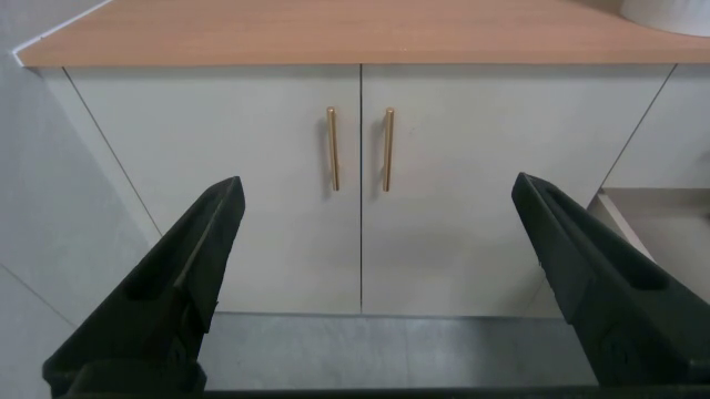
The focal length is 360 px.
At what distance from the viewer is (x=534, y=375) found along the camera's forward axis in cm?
91.3

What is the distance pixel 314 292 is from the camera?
0.862 m

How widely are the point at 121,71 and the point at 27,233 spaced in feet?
0.845

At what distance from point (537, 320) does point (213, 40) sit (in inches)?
41.36

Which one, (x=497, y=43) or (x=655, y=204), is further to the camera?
(x=655, y=204)

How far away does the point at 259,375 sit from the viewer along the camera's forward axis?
93.3 cm

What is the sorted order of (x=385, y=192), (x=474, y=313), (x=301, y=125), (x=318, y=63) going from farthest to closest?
(x=474, y=313) → (x=385, y=192) → (x=301, y=125) → (x=318, y=63)

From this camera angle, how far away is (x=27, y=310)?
0.493 m

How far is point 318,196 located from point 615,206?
521 millimetres

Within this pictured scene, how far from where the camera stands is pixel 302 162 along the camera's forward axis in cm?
59.2

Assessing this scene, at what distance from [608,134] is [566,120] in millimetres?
81

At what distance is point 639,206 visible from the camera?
66.2 cm

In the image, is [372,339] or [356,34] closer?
[356,34]

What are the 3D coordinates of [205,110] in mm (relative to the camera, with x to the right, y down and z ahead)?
(-215, -141, 530)

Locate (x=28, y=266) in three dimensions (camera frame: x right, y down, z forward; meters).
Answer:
(-0.448, 0.083, 0.494)

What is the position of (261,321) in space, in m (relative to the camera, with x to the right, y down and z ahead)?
(-0.260, 0.332, 1.035)

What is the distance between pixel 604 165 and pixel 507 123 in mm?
202

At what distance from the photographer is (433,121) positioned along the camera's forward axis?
53.6 cm

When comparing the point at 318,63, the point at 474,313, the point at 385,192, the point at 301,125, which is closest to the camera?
the point at 318,63

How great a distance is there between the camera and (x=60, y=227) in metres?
0.542

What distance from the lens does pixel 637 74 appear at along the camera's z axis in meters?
0.482

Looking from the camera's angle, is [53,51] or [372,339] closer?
[53,51]

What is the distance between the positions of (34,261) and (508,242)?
0.794 m
